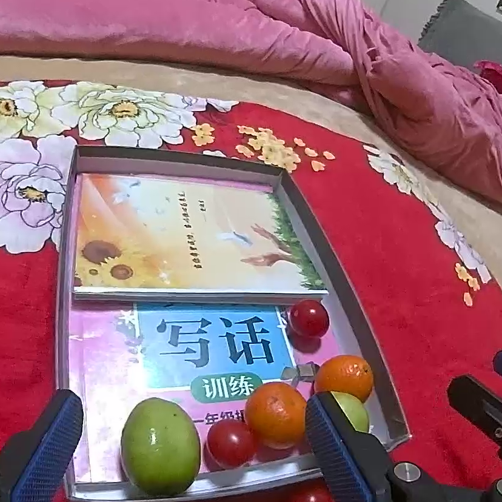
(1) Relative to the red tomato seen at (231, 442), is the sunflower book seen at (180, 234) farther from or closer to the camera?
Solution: farther
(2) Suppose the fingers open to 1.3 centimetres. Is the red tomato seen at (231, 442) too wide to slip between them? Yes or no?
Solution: yes
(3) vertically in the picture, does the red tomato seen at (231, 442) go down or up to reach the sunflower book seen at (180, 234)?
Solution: up
